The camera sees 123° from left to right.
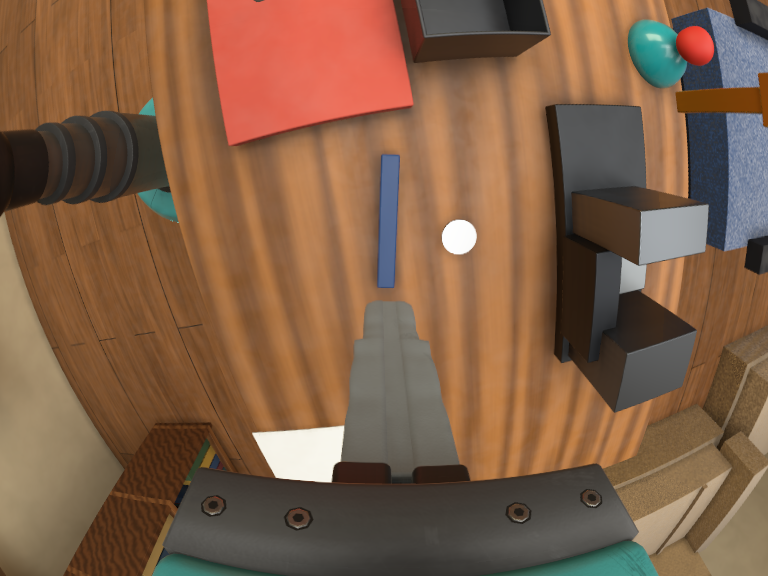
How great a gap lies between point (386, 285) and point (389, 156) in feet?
0.472

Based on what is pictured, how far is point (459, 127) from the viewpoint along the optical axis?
35.5 cm

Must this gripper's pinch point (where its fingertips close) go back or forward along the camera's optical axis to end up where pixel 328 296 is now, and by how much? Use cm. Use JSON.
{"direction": "forward", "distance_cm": 25.6}

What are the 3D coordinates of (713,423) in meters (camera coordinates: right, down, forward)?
(1.949, 0.801, 1.359)

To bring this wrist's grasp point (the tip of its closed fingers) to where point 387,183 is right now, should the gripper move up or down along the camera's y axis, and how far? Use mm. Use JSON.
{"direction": "up", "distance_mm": 124}

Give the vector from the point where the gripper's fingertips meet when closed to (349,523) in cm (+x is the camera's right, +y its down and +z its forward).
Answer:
(-0.8, 2.4, -11.9)

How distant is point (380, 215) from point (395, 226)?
2.0 cm

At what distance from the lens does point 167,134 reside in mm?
346

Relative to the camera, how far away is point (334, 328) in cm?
43.9

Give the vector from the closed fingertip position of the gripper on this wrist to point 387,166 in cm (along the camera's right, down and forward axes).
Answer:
(0.2, -14.1, 19.1)

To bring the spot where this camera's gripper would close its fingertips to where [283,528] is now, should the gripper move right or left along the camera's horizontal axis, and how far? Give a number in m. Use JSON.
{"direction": "left", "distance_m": 0.018}

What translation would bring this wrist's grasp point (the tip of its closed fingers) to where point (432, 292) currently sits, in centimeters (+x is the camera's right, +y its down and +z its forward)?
(5.6, -0.8, 25.6)

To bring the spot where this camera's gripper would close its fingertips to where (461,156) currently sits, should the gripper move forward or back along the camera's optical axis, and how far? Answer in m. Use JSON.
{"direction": "forward", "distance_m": 0.199}

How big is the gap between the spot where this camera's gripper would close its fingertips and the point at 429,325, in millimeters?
280

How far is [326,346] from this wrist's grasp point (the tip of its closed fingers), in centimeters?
29.7

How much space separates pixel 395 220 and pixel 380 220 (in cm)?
1.6

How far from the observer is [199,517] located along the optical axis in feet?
0.149

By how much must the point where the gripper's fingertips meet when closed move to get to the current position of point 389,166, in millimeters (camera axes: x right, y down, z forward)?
(4, -141, 192)

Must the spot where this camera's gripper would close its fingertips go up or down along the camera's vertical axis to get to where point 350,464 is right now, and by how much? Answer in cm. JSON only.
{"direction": "down", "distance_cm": 2.4}

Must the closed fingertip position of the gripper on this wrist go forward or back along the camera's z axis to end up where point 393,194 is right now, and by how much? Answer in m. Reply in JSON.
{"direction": "forward", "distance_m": 0.202}
